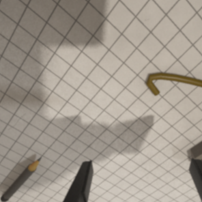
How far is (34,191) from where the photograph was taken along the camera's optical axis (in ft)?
0.873

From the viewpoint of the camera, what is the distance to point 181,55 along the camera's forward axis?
0.477 feet

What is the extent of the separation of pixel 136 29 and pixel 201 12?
0.181 ft

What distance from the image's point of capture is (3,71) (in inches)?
7.13

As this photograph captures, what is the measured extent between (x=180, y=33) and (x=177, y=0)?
24 millimetres

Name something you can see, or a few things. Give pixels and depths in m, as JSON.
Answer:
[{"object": "marker", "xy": [20, 181], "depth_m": 0.240}]

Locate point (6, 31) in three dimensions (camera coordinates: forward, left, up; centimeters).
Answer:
(16.3, 8.0, 6.1)

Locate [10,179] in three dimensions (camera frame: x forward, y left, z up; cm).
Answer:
(25.9, 12.7, -11.3)

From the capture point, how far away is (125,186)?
0.237m

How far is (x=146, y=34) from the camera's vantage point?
0.469 ft

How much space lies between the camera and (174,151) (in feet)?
0.644

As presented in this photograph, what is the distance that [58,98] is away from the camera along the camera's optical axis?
7.32 inches

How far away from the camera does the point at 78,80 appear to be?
0.173 meters
